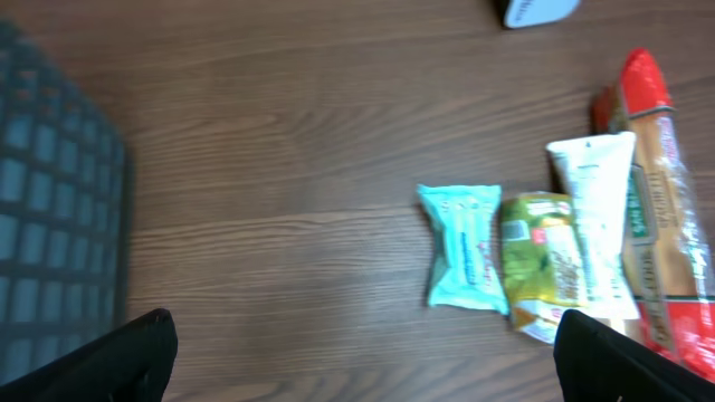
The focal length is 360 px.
Does the TCP fall short of the teal packet at column 460, row 206 after 470 mm along its heading? (yes/no) Answer: no
Is the green packet at column 542, row 262 positioned to the left or right of the gripper in this frame? Answer: right
How far forward of the tool tip is the green packet at column 542, row 262, along the tool axis, in millimetres? Digits only. Answer: 217
